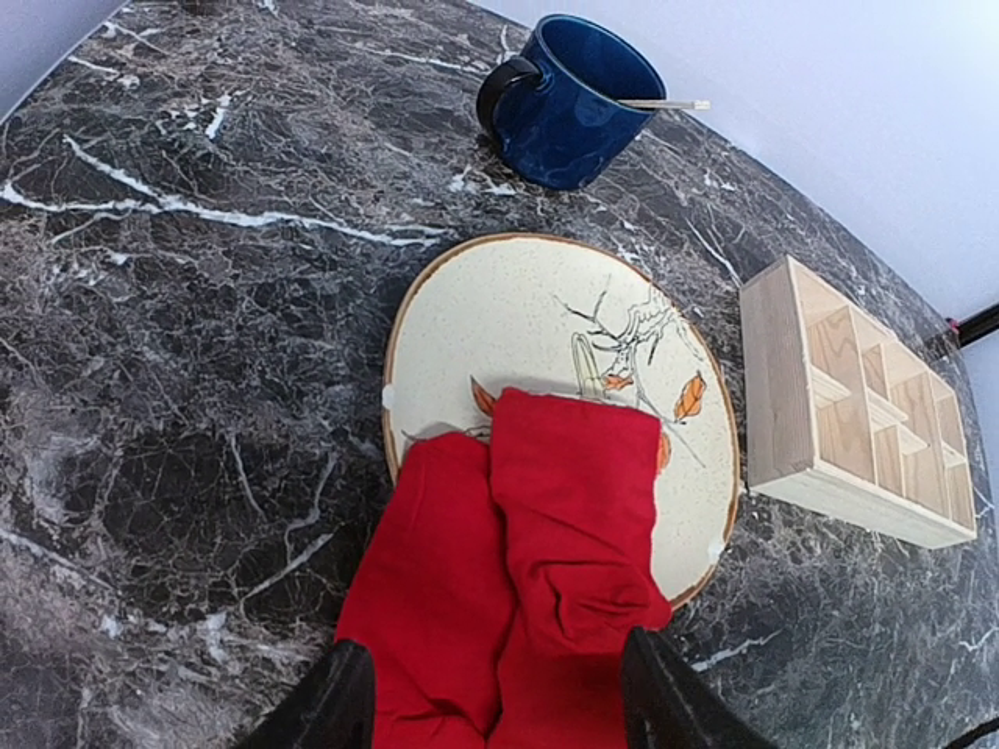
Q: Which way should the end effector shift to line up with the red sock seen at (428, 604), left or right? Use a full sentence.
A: To grasp the red sock seen at (428, 604), the jaws have to slide left.
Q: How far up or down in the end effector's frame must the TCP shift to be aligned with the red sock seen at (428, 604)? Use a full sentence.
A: The up/down offset of the red sock seen at (428, 604) from the tool axis, in the gripper frame, is 7.5 centimetres down.
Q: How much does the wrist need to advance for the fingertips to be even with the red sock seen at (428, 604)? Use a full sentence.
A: Projected onto the approach axis, the distance from the fingertips to the red sock seen at (428, 604) comes to 8.0 centimetres.
